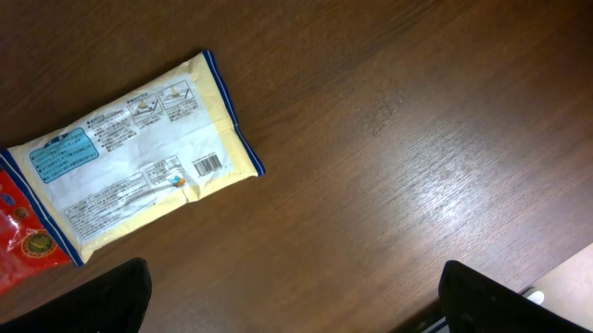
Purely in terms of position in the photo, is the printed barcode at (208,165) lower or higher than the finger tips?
higher
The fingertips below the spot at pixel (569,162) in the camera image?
yes
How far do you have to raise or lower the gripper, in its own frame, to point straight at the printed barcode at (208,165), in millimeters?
down 55
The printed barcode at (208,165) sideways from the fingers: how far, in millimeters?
left 87
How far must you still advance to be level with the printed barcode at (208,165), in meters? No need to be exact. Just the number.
0.21
